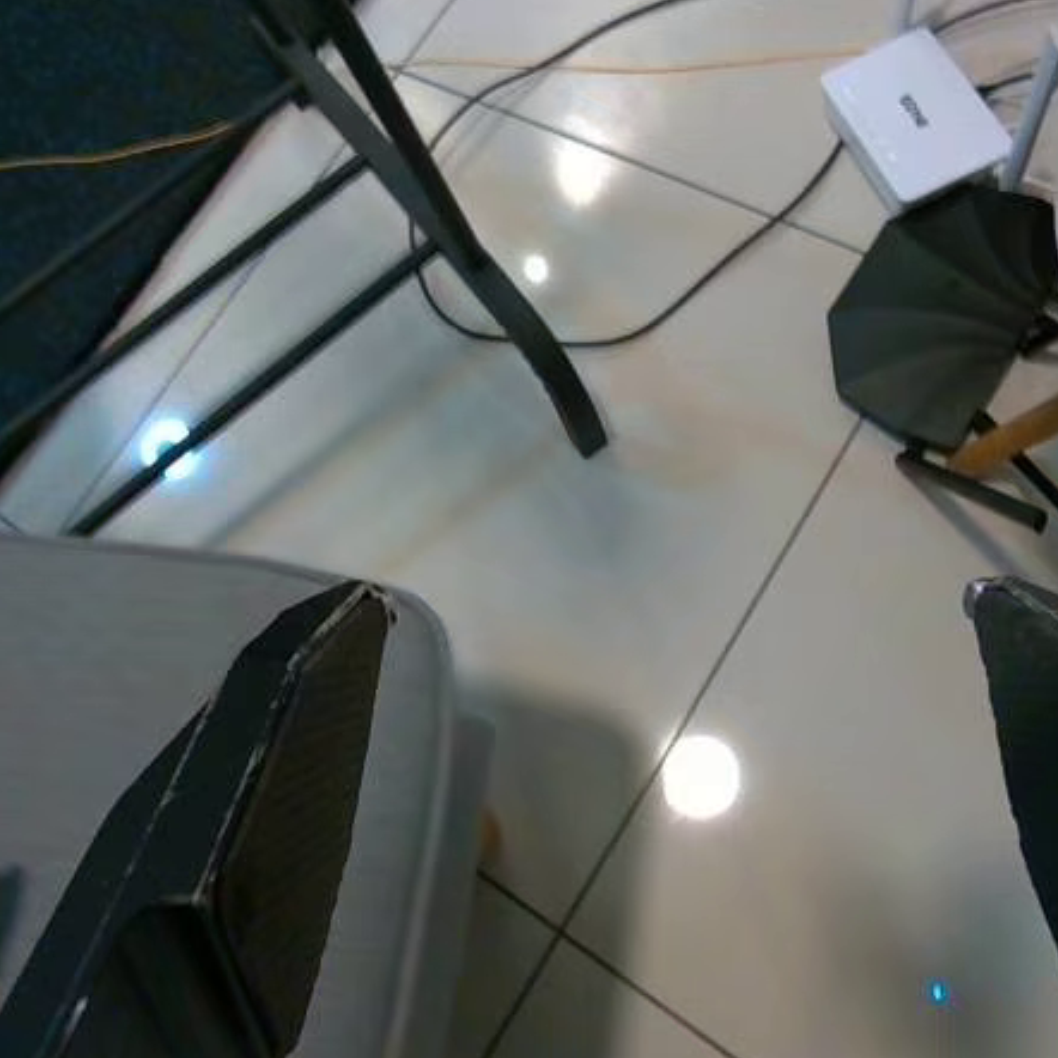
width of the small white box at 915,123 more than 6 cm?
Yes
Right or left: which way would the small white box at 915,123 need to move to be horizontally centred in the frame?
left
